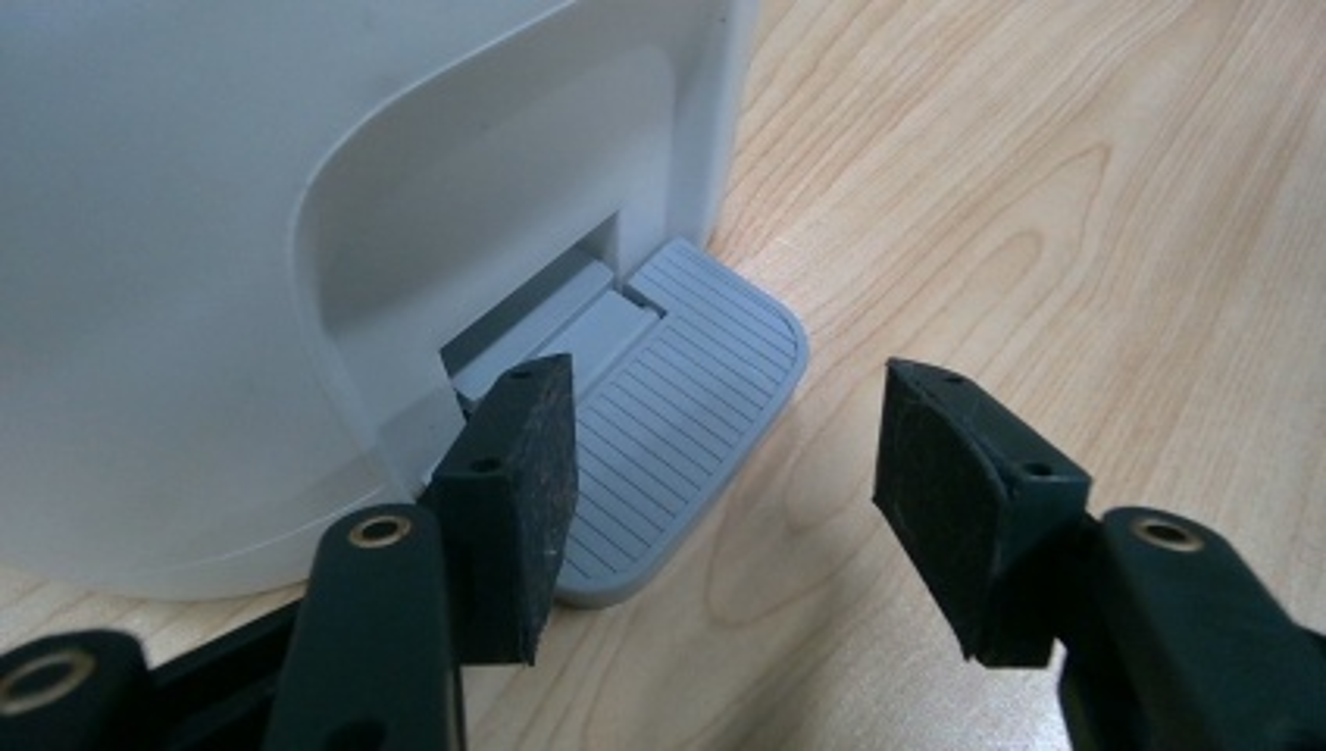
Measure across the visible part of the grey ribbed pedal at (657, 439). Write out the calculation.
True span: about 2.9 cm
Opposite edges: (586, 394), (724, 482)
Apparent span = sqrt((724 - 586)^2 + (482 - 394)^2) = 164 px
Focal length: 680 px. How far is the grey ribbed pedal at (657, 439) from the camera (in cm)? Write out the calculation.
Depth = focal length * true span / apparent span = 680 * 2.9 / 164 = 12.0 cm
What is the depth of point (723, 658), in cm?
10.7
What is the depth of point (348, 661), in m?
0.050
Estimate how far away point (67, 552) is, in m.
0.087
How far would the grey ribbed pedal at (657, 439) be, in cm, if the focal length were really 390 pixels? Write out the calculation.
Depth = focal length * true span / apparent span = 390 * 2.9 / 164 = 6.9 cm
